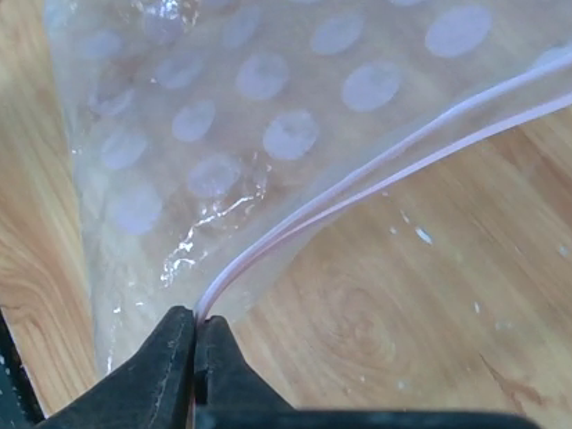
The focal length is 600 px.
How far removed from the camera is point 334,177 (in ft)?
0.94

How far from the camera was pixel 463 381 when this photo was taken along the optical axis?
248 millimetres

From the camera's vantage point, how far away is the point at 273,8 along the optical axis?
1.060ft

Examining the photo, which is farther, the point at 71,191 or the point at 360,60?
the point at 71,191

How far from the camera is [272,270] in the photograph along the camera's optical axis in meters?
0.28

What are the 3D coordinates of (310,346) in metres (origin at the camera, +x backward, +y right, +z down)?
(-0.269, 0.011, 0.060)

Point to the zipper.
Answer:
(499, 90)

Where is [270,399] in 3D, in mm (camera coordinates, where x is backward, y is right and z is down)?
(-87, -2, 28)

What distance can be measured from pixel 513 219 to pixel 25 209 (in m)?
0.26

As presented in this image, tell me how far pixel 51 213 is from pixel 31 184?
26 millimetres

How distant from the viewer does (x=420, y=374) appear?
0.25 metres

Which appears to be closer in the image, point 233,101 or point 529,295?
point 529,295

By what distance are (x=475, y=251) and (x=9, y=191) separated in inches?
10.40

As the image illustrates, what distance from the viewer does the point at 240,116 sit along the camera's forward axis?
30.9 cm

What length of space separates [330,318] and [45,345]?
0.16m

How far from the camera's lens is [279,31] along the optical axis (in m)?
0.32

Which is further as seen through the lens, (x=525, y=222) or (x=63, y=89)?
(x=63, y=89)

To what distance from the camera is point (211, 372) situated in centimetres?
9.8
